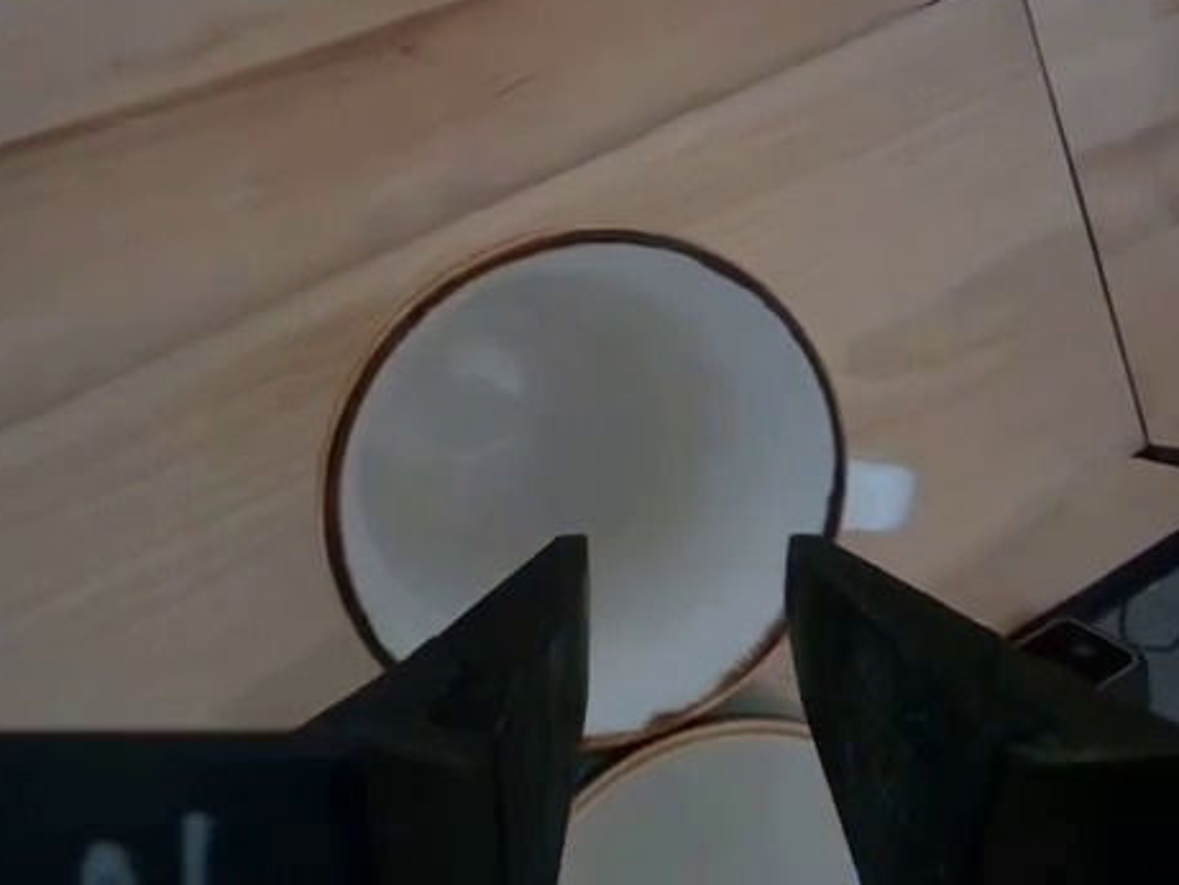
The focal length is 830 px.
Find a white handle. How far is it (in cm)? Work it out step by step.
Location: (881, 484)
Edges: (879, 464), (879, 530)
Apparent span = 530 - 464 = 66 px
True span ~ 2.6 cm
Depth = focal length * true span / apparent span = 830 * 2.6 / 66 = 32.7 cm
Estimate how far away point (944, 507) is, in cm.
32.2
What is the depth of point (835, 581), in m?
0.088
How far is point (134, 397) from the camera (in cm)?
22.8
